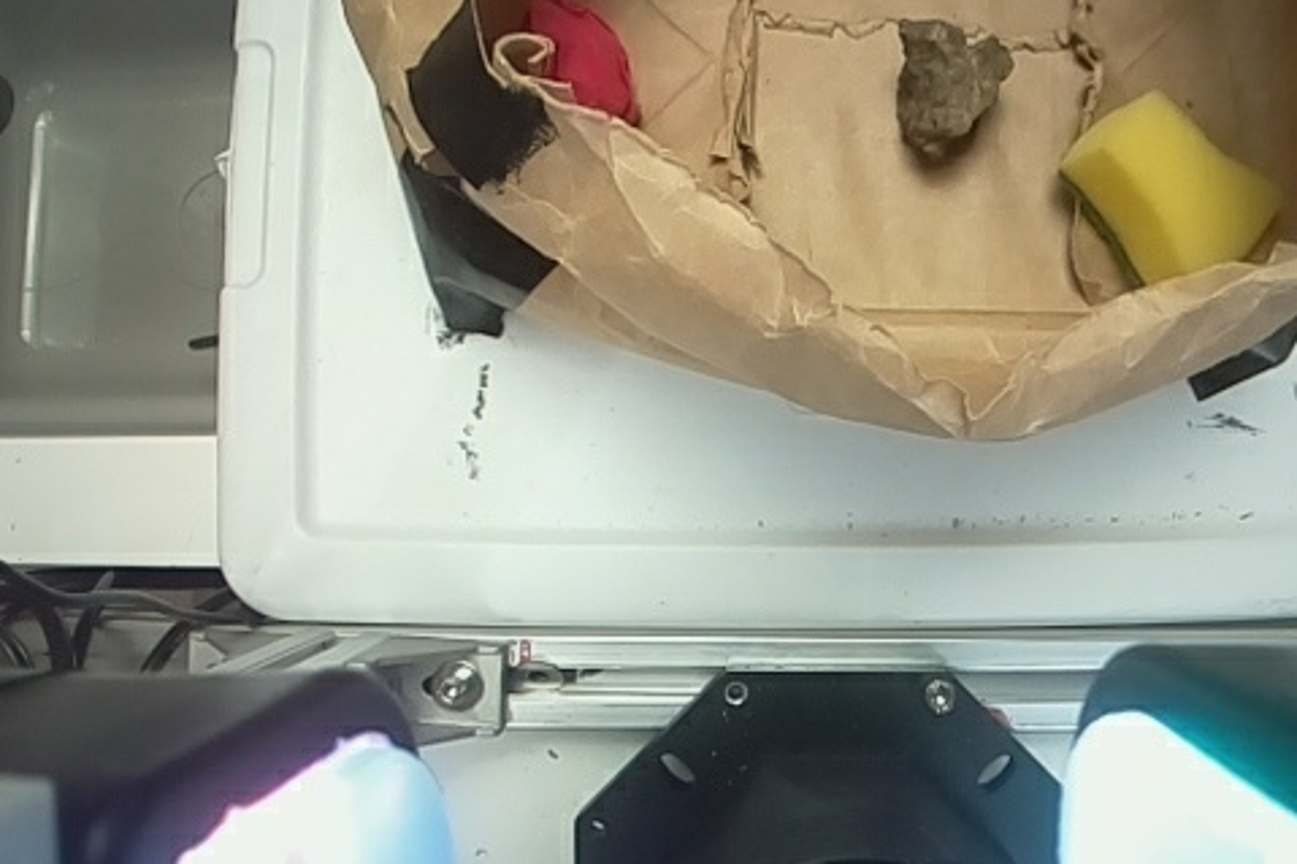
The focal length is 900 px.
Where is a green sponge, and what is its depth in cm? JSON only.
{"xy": [1171, 185], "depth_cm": 23.7}
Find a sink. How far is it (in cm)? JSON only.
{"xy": [50, 212], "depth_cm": 37.2}
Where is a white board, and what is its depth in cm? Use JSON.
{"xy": [838, 513], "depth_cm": 27.5}
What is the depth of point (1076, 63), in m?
0.277
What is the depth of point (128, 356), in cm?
36.4
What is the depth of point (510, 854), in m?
0.282
